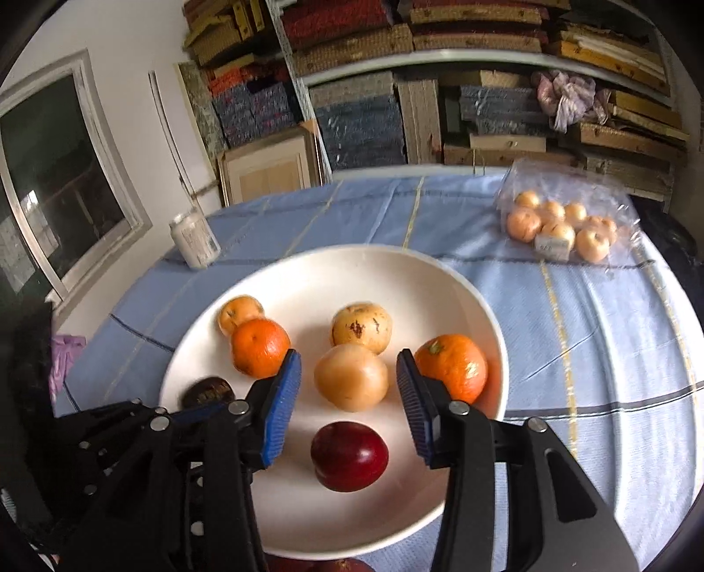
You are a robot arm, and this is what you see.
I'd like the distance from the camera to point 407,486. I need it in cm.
It's roughly 11.2 centimetres from the lens.

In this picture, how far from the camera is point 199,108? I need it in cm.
Close to 113.8 centimetres.

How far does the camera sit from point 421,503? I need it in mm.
About 95 millimetres.

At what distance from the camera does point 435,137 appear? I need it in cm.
Somewhere near 101.7 centimetres.

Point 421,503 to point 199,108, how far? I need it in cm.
180.1 centimetres or so.

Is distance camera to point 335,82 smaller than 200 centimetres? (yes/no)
Yes

